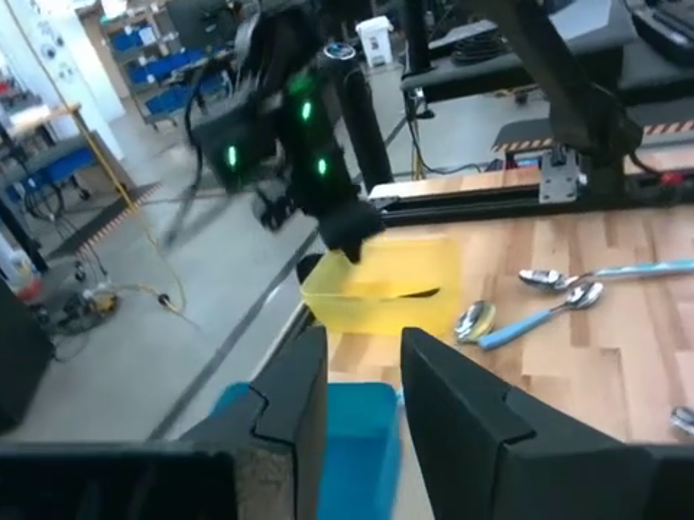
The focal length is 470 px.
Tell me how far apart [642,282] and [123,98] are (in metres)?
6.432

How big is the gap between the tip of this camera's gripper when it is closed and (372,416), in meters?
0.361

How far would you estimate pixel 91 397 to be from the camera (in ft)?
6.776

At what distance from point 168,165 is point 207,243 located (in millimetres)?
2392

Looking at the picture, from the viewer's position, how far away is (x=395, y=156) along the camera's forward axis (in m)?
3.389

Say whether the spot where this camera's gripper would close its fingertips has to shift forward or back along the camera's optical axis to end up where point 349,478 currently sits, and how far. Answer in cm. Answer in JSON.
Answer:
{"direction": "forward", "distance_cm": 31.7}

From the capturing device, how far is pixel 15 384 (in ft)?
6.866

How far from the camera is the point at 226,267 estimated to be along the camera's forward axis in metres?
2.805

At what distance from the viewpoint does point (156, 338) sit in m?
2.350

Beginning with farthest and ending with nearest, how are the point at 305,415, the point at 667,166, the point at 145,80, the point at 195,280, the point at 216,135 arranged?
the point at 145,80, the point at 195,280, the point at 667,166, the point at 216,135, the point at 305,415

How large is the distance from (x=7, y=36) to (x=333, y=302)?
5.484 meters

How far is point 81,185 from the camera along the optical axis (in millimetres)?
4823

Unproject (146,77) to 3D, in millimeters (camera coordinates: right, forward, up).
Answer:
(-2494, 5686, 2276)

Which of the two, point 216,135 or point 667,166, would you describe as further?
point 667,166

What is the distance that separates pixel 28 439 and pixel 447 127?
3.260 m

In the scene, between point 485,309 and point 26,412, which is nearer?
point 485,309

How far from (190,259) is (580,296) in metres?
2.826

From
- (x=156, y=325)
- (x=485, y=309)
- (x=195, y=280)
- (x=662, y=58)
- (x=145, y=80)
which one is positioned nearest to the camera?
(x=485, y=309)

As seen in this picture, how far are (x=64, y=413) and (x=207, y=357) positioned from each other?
68.8 centimetres

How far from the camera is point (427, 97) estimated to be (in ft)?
3.563

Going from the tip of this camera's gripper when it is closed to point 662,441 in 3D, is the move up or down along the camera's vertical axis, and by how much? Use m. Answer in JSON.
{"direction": "down", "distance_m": 0.126}

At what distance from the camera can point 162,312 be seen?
2570mm

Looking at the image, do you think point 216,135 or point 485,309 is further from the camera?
point 485,309

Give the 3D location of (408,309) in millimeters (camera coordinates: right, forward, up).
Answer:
(69, 540, -57)

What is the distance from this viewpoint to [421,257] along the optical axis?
0.638 meters

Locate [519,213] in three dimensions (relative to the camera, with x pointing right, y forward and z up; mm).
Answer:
(262, 728, 72)

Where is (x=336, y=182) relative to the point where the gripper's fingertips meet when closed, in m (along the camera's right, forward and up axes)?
(-0.016, 0.367, 0.099)
